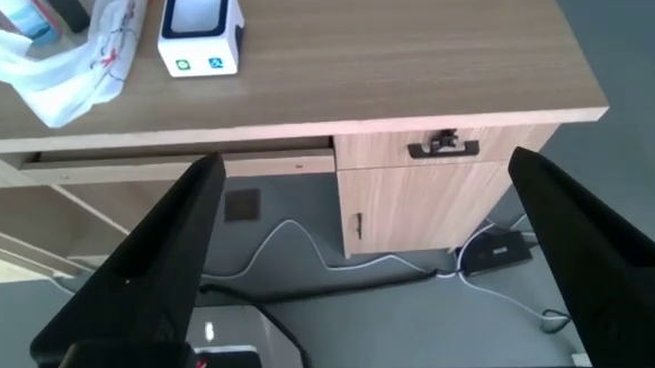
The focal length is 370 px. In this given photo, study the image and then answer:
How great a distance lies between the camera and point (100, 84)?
499mm

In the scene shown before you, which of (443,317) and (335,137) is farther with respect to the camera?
(443,317)

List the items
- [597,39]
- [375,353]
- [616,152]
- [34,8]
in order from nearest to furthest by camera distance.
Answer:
[34,8]
[375,353]
[616,152]
[597,39]

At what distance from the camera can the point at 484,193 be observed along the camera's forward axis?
2.442 ft

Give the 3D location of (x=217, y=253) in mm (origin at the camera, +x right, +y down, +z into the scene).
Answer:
(-327, 208, 1101)

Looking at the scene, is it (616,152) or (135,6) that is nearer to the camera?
(135,6)

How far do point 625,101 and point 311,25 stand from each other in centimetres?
137.8

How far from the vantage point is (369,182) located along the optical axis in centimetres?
67.4

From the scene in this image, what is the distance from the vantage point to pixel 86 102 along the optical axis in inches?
19.51

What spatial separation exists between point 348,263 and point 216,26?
80.2 cm

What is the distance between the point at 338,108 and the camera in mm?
508

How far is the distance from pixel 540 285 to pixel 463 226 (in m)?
0.387

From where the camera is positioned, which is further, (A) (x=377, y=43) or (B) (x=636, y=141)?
(B) (x=636, y=141)

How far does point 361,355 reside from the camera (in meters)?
1.020

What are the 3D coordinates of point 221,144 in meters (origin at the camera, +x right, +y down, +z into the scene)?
(-0.167, -0.063, 0.581)

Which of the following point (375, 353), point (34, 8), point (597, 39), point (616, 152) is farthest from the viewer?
point (597, 39)

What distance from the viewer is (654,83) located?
1374mm

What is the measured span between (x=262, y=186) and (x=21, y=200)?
24.12 inches

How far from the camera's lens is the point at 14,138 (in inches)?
19.54

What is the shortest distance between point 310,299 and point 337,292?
3.24 inches

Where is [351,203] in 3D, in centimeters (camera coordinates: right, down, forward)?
(5.0, 3.9, 75.5)

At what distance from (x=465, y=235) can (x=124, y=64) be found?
871mm

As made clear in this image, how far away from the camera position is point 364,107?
19.99 inches
